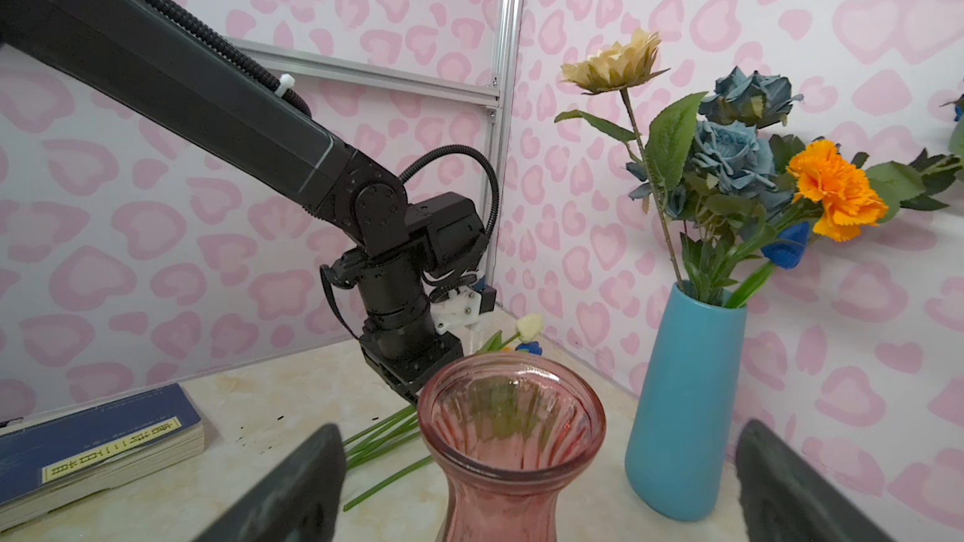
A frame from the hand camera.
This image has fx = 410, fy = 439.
Prompt: To separate the blue vase at <674, 455> from the gripper, is it good advice to move the blue vase at <674, 455> toward the camera image's left?
(a) no
(b) yes
Response: (a)

Prompt: First claim: the pink vase at <544, 421> is not nearer the camera than the blue vase at <674, 455>. Second claim: the blue vase at <674, 455> is not nearer the camera than the pink vase at <544, 421>. Which is accurate, the first claim or the second claim?
(a) the second claim
(b) the first claim
Response: (a)

Prompt: Switching sharp focus from the blue vase at <674, 455> to the pink vase at <544, 421>, should the focus distance move farther or nearer?
(a) farther
(b) nearer
Response: (b)

